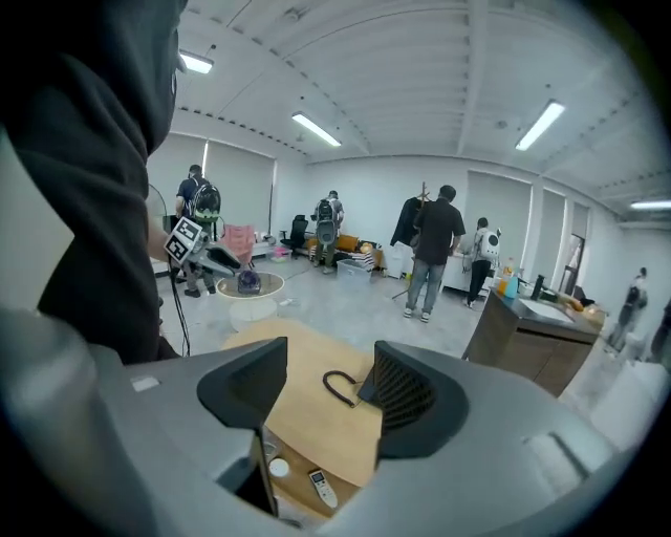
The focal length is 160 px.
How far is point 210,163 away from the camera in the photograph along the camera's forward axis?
2.347 meters

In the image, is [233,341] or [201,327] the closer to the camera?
[233,341]

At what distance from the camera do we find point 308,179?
4.326m

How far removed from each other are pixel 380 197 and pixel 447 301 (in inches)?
101.59

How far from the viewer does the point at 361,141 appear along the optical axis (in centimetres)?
275.4

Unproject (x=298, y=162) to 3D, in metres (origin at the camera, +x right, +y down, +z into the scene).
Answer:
(-0.986, -2.871, 3.973)

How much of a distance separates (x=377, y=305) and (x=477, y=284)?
1746 mm

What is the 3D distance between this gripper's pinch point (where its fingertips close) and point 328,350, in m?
0.684

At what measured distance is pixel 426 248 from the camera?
1605 mm

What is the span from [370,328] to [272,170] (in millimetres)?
4160

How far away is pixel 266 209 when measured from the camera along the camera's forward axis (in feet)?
12.443

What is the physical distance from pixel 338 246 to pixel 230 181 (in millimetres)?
2885

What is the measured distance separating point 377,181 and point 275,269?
3.018 metres

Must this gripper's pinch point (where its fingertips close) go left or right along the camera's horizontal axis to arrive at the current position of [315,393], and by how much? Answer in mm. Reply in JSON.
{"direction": "left", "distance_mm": 58}

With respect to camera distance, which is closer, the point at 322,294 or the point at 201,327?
the point at 201,327

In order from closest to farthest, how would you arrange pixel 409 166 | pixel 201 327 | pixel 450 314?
pixel 201 327 → pixel 450 314 → pixel 409 166

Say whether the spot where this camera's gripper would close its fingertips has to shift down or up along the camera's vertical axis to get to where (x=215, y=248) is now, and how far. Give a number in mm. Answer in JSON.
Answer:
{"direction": "up", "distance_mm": 98}

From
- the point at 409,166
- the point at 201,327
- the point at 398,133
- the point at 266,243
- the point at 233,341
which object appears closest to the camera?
the point at 233,341

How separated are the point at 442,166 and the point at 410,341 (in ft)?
11.177

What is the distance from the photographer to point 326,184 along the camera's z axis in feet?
13.325

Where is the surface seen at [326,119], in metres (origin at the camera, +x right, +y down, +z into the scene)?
(-0.118, -2.560, 2.224)

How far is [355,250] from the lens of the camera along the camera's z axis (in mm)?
3839

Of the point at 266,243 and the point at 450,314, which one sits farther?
the point at 266,243

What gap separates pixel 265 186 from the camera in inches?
140.41

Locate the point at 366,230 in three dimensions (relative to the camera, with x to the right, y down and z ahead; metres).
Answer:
(0.799, -0.813, 3.735)

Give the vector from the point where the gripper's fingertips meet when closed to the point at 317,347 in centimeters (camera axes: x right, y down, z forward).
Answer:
(-7.0, 34.9, 59.9)

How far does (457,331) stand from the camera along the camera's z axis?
5.005 ft
